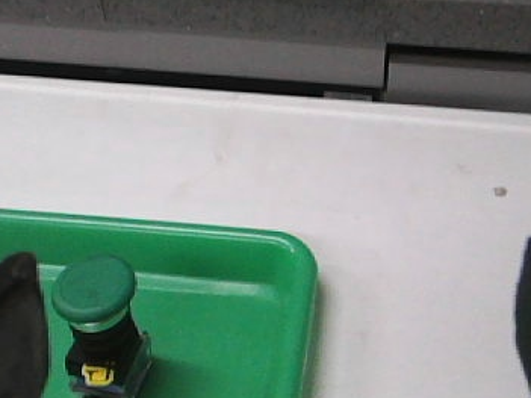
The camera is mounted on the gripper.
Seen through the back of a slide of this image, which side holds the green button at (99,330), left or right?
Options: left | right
right
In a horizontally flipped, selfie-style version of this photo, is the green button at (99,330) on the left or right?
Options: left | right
right
